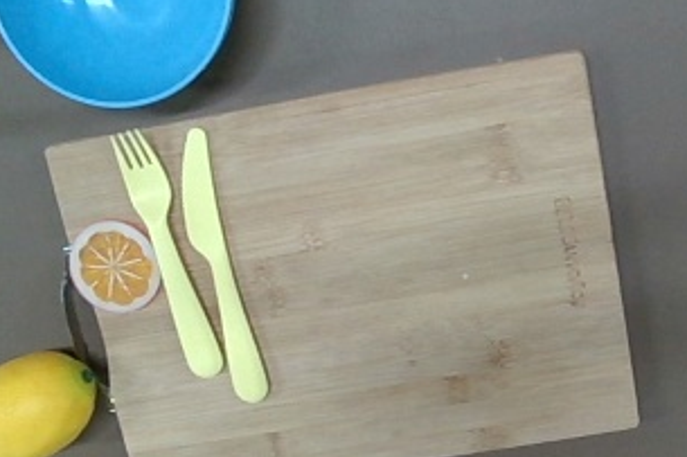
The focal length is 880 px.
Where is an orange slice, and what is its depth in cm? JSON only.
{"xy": [116, 264], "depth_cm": 53.4}
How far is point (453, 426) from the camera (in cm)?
55.3
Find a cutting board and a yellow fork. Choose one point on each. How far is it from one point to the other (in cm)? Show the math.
Cutting board: pixel (402, 273), depth ≈ 53.3 cm
Yellow fork: pixel (161, 242), depth ≈ 52.8 cm
Offset across the image ≈ 14.7 cm
Depth offset = 53.3 − 52.8 = 0.5 cm
Distance = √(offset across the image² + depth offset²) = √(14.7² + 0.5²) = 14.7 cm
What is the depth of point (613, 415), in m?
0.548
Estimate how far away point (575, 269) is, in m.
0.530
